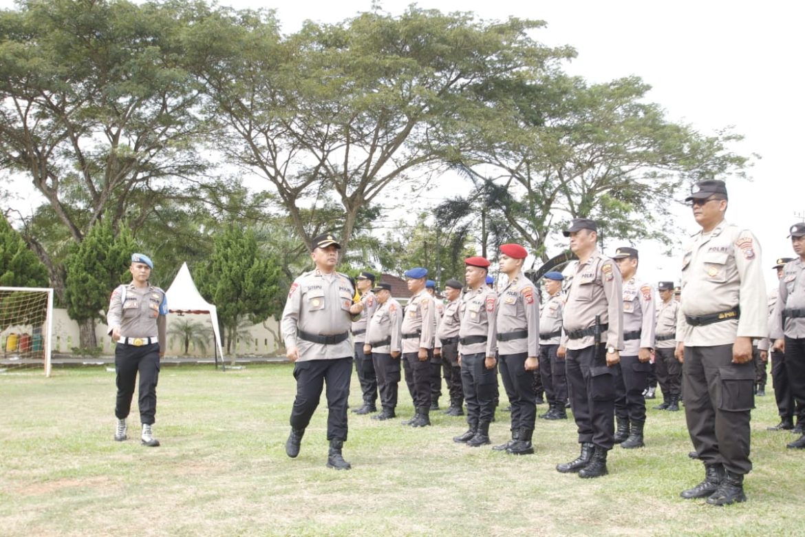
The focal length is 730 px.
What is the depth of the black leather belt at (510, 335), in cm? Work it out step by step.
Edges: (496, 338), (527, 333)
Real size ≈ 29.0 cm
Size in pixels = √((527 - 496)² + (338 - 333)²) = 31 px
Distance from the camera = focal length × real size / size in pixels = 730 × 29.0 / 31 = 682.9 cm
